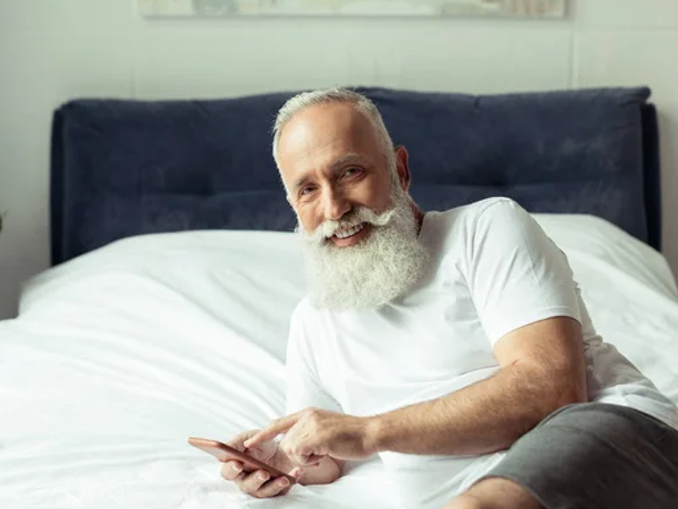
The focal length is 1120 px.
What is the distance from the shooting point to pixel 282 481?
1.69 meters

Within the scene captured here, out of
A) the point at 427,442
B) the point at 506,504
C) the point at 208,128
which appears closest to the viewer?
the point at 506,504

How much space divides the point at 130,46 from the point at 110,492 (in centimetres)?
188

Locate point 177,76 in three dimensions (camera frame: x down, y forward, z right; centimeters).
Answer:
(-54, 335, -48)

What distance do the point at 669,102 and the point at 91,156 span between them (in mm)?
1695

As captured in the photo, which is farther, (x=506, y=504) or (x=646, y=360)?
(x=646, y=360)

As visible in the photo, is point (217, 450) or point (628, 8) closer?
point (217, 450)

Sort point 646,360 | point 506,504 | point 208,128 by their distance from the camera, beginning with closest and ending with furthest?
point 506,504 < point 646,360 < point 208,128

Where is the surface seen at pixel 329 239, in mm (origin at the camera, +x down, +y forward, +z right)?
(-24, 1828, -15)

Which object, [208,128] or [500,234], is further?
[208,128]

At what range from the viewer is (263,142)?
3124mm

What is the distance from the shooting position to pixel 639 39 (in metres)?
3.29

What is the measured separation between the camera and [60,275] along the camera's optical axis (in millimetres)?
3001

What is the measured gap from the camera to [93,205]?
3151mm

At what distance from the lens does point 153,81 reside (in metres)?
3.35

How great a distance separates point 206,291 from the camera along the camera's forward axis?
103 inches

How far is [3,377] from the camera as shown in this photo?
238 centimetres

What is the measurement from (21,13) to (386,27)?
1.09 m

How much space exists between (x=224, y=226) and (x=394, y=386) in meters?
1.45

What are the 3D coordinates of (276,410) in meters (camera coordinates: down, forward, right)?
(0.31, 2.20, -0.12)

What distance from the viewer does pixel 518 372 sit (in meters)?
1.55

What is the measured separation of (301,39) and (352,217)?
164 cm

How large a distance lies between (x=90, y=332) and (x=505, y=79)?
149 cm
